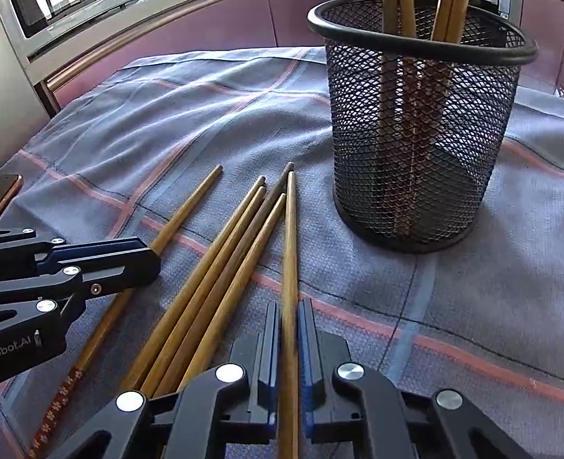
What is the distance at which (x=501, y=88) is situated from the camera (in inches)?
3.17

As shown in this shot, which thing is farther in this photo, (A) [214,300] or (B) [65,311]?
(A) [214,300]

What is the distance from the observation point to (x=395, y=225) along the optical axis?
13.6 cm

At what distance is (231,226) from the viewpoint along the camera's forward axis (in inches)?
6.51

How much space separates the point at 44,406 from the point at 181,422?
0.404ft

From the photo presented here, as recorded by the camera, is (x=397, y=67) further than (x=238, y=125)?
No

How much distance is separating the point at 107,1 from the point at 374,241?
0.87 m

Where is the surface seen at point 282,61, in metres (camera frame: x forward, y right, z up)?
(0.286, 0.000, 0.166)

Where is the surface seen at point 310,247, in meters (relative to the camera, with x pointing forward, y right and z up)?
(0.153, 0.014, -0.009)

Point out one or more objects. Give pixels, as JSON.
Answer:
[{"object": "black mesh cup", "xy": [420, 133]}]

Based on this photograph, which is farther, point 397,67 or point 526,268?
point 526,268

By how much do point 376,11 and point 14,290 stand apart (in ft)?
0.63

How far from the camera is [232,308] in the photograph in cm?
13.6

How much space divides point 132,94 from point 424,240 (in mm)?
335

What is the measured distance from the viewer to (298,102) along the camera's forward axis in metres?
0.23

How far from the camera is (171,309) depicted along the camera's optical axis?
13.8cm

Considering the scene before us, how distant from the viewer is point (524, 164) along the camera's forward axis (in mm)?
161

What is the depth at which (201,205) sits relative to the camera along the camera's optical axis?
18.3cm
